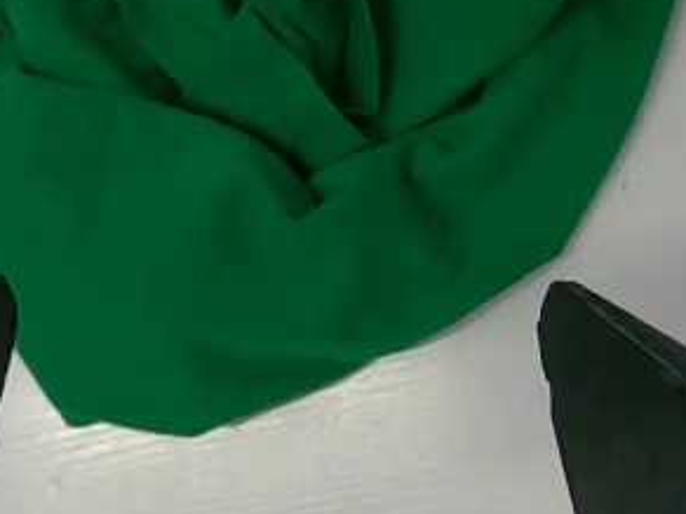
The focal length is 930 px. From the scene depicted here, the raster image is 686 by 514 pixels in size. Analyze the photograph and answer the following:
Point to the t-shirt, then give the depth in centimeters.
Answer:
(308,97), 34.8 centimeters

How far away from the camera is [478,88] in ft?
1.12

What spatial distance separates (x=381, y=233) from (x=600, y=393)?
22.0 centimetres

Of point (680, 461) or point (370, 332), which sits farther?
point (370, 332)

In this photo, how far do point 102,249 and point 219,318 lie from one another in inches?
2.23

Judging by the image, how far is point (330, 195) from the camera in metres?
0.34

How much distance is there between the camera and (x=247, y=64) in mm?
355

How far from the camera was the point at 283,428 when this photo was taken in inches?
14.65

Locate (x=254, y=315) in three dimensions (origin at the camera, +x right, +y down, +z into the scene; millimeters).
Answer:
(-33, 21, 345)

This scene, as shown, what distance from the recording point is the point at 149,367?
1.188 feet

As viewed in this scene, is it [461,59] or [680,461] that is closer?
[680,461]

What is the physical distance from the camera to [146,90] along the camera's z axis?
1.234 ft

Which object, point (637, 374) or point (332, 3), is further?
point (332, 3)

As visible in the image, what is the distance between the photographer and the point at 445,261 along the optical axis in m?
0.34

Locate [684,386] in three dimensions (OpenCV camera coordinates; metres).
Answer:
(0.036, 0.014, 0.100)

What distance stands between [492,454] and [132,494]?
0.15 m

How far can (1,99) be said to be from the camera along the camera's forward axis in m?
0.37

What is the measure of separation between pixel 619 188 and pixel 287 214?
0.404 ft
